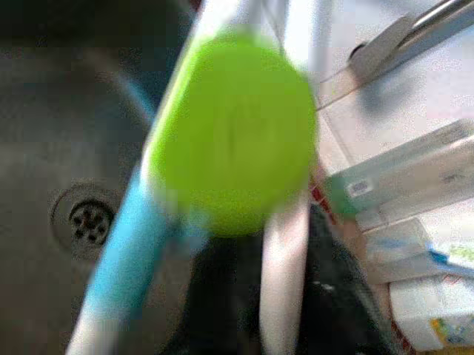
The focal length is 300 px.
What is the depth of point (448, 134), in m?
0.301
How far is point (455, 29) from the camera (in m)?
0.304
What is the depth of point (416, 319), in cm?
36.4
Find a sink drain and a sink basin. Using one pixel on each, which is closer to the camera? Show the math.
Sink drain: at (84, 210), depth ≈ 29.9 cm
Sink basin: at (79, 101), depth ≈ 33.5 cm
Compare the depths: 29.9 < 33.5
Answer: sink drain
